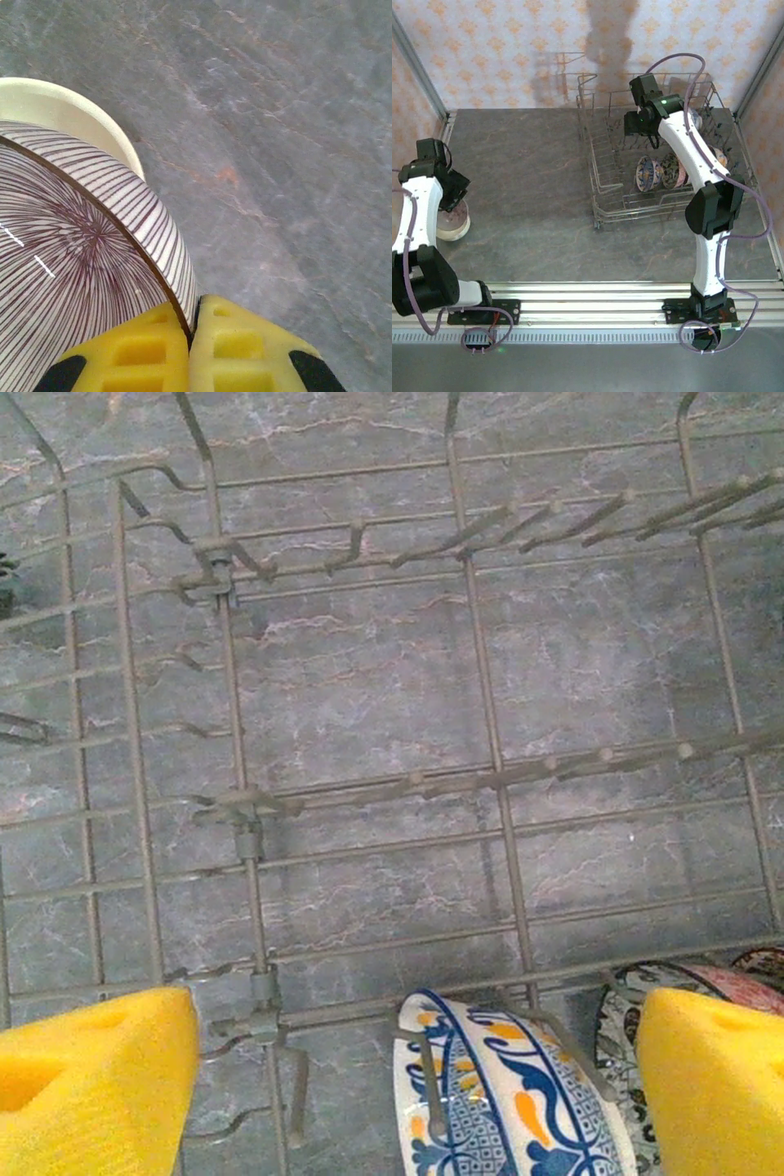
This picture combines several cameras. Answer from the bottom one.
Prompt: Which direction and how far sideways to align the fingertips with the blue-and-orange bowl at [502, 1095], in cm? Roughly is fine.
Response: 2 centimetres to the right

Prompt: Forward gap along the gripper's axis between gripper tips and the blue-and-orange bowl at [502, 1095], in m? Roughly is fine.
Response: 0.05 metres

